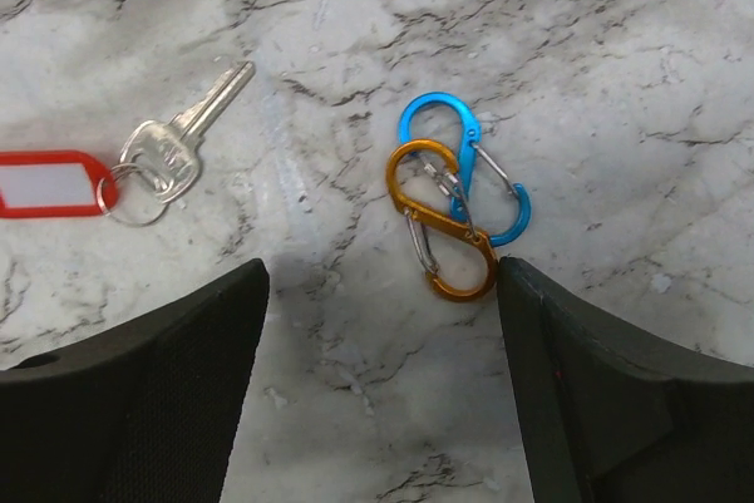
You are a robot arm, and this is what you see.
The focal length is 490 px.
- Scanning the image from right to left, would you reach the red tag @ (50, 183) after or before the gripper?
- After.
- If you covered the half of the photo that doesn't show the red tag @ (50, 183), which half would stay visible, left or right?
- Left.
